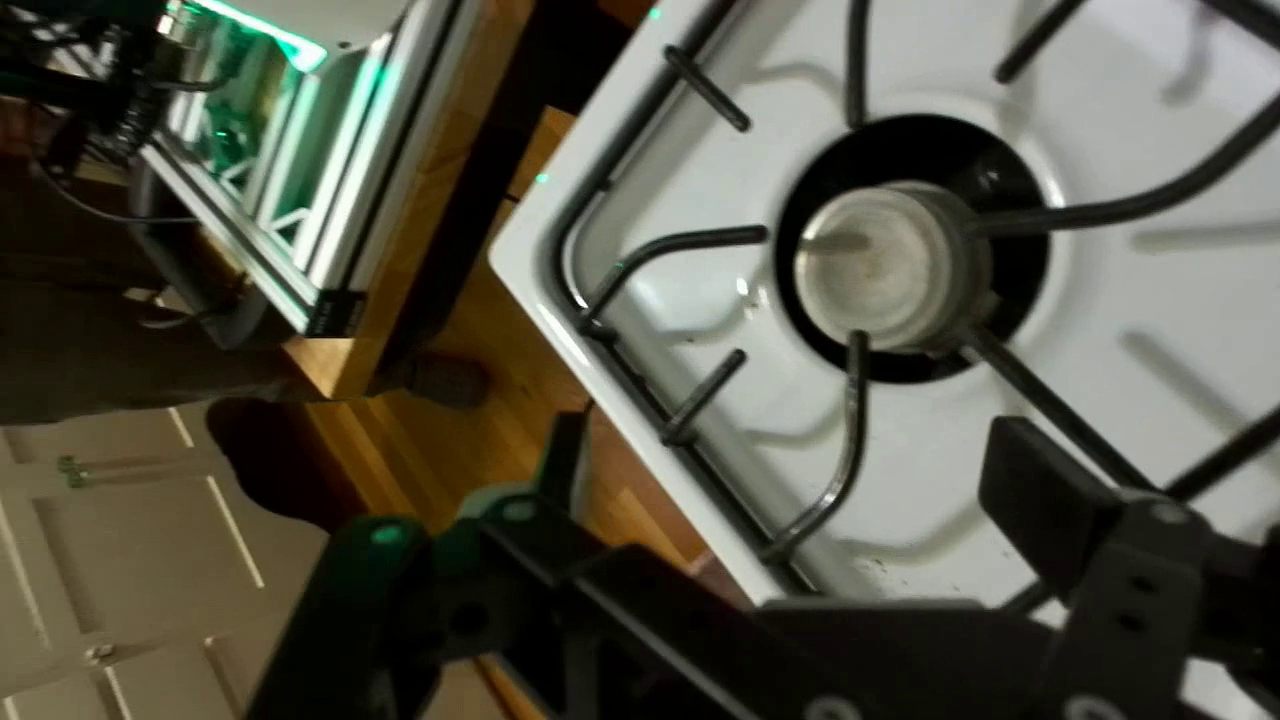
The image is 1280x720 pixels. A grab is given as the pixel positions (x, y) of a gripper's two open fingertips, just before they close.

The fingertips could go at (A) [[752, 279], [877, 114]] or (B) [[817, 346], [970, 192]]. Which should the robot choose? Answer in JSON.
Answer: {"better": "B", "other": "slips"}

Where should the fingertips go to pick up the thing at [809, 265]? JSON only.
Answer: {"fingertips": [[814, 196], [959, 360]]}

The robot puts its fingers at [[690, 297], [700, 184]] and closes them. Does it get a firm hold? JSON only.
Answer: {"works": true}

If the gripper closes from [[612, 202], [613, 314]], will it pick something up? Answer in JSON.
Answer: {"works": false, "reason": "misses"}

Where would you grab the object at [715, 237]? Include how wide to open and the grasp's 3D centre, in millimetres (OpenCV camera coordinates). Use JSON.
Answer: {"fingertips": [[701, 267], [705, 213]], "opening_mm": 24, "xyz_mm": [26, -54, 324]}

